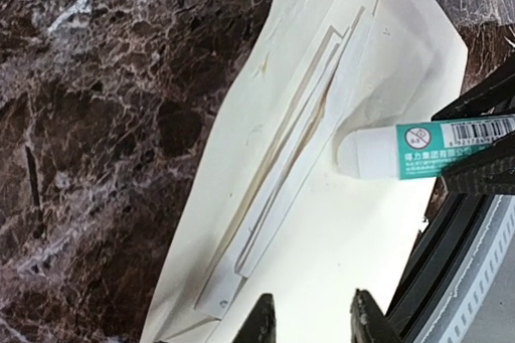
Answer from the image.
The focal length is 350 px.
Which way should the envelope be pushed to move it toward the nearest side edge of the photo, right or left? Return JSON.
Answer: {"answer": "right"}
When the envelope is dragged toward the photo's centre, which side of it leads, right or left? Return JSON.
Answer: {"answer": "left"}
